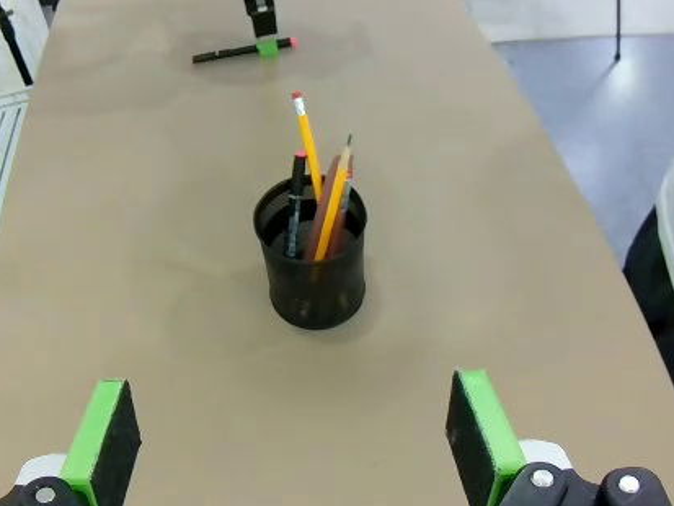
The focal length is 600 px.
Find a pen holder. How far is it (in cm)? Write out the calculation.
Location: (317, 296)
Opposite edges: (310, 178), (310, 328)
Apparent size = 328 − 178 = 150 px
Real size ≈ 12.1 cm
Distance from the camera = focal length × real size ÷ apparent size = 600 × 12.1 ÷ 150 = 48.4 cm
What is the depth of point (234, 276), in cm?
52.3
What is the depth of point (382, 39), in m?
0.73
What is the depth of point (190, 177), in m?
0.61
